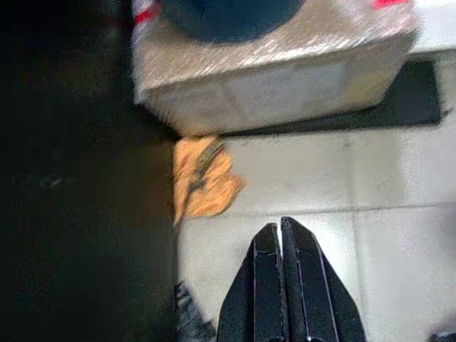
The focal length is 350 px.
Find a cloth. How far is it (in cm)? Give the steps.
Pixel: (211, 199)
Edge pixels: (174, 180), (242, 179)
Apparent size = √((242 − 174)² + (180 − 179)²) = 68 px
Actual size ≈ 14.6 cm
Depth = focal length × actual size ÷ apparent size = 350 × 14.6 ÷ 68 = 75.1 cm
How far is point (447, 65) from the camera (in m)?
0.753
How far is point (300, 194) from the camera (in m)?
0.752
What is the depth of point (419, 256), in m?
0.688
